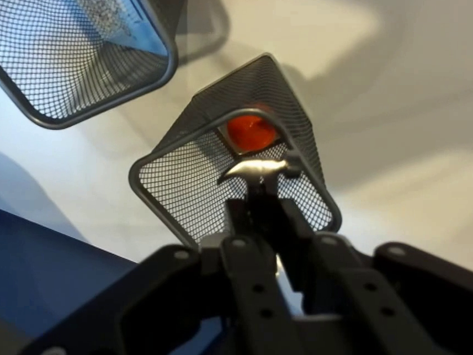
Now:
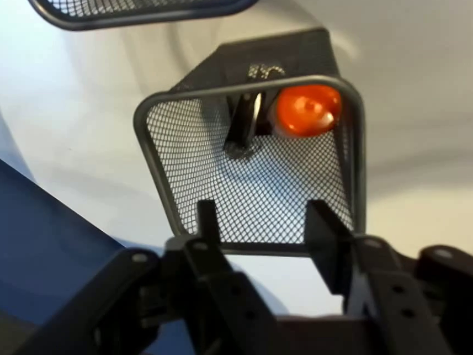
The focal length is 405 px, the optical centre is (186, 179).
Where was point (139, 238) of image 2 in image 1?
hidden
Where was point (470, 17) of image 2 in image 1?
[382, 10]
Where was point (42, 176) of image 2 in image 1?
[92, 236]
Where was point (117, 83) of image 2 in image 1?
[126, 145]
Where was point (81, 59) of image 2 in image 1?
[93, 136]
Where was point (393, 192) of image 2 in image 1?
[387, 168]
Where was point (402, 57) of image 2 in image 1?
[342, 57]
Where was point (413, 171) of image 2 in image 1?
[395, 145]
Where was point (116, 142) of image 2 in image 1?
hidden
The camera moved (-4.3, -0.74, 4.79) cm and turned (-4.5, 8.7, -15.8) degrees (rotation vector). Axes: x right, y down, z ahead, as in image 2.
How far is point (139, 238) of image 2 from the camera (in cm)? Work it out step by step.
In image 1: hidden, so can't triangulate
Estimated depth: about 41.0 cm
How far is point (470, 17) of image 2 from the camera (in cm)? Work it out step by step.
In image 1: (382, 10)
Lens distortion: small
Without the rotation = (382, 10) rotated by (4.5, -8.7, 15.8) degrees = (356, 35)
Parallax in x = 356 - 470 = -114 px
Pixels from centre = 356 - 186 = 170 px
Depth = (focal length * move right - pixels from centre * move ahead) / parallax = (405 * (-4.3) - 170 * 4.79) / (-114) = (-1741.5 - 814.3) / (-114) = -2555.8 / (-114) = 22.4 cm
